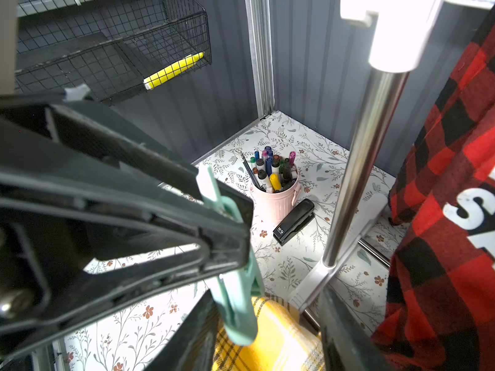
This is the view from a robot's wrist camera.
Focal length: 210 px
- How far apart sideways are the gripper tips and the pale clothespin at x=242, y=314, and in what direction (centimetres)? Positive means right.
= -1.2
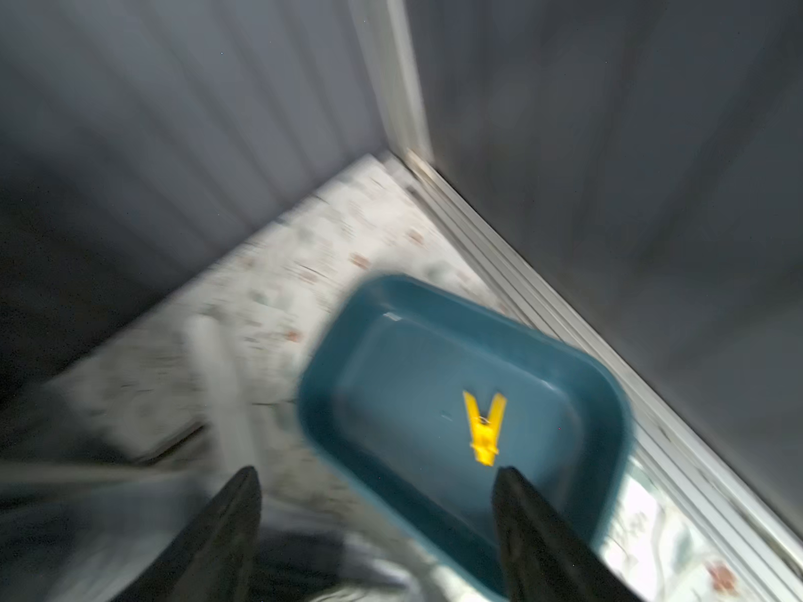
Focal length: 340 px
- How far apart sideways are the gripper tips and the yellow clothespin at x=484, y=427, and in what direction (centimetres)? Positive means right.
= +8.8
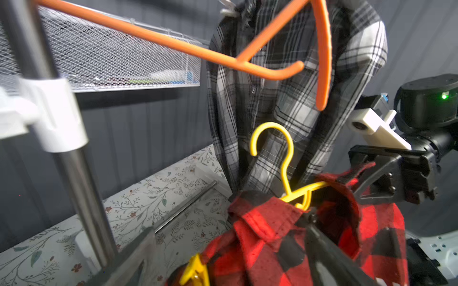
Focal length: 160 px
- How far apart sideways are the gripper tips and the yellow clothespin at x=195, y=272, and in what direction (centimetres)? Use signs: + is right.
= -3.2
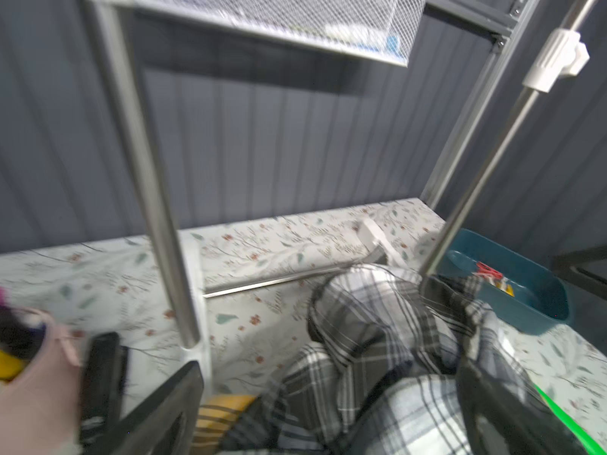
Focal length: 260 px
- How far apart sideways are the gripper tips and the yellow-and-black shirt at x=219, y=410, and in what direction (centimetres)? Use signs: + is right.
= -9.6
